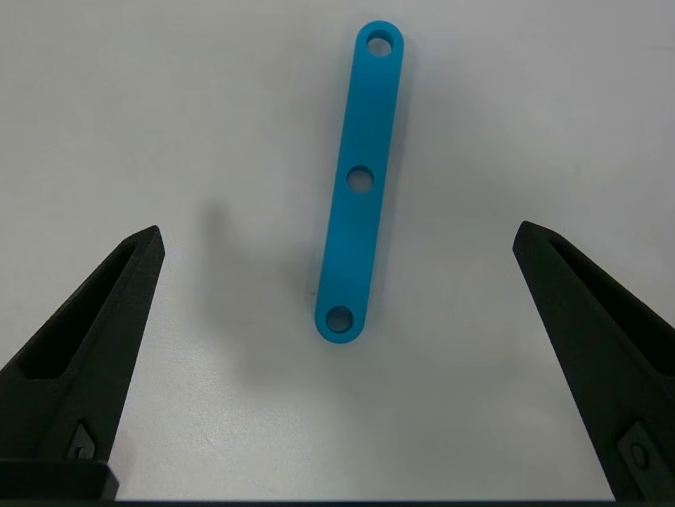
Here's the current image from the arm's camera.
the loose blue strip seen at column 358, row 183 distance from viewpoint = 16.9cm
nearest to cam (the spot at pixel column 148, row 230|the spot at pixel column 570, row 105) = the spot at pixel column 148, row 230
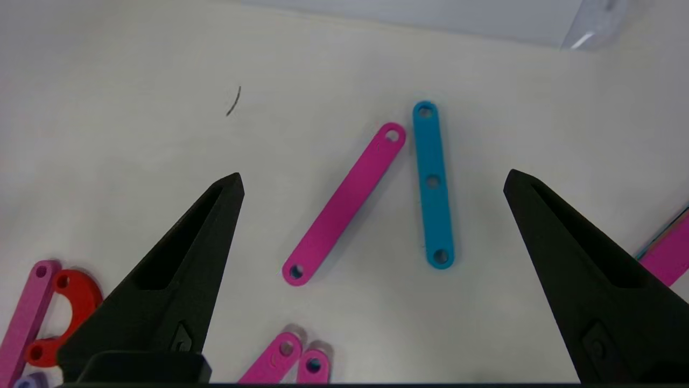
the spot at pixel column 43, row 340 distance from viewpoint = 24.3cm
